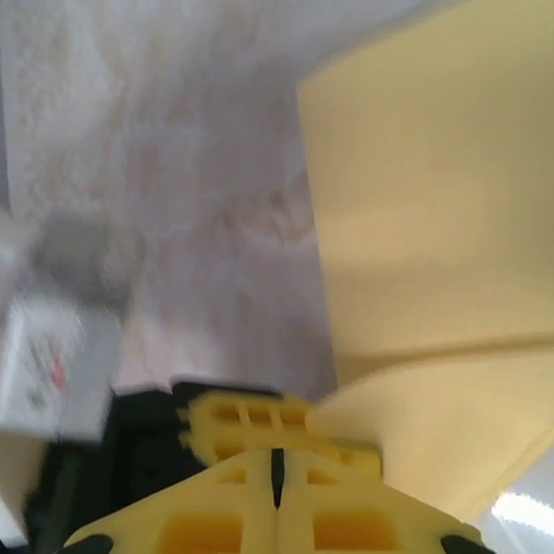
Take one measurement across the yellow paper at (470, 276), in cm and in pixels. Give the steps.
True size ≈ 13.8 cm
Edges: (458, 4), (480, 501)
Size in pixels = √((480 - 458)² + (501 - 4)²) = 497 px
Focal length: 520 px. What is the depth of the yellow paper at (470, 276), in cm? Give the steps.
Distance = focal length · true size / size in pixels = 520 · 13.8 / 497 = 14.4 cm
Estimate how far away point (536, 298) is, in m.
0.13
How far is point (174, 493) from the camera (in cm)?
7.5
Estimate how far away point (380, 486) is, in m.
0.08
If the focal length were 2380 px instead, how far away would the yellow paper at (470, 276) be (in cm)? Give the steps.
Distance = focal length · true size / size in pixels = 2380 · 13.8 / 497 = 66.1 cm
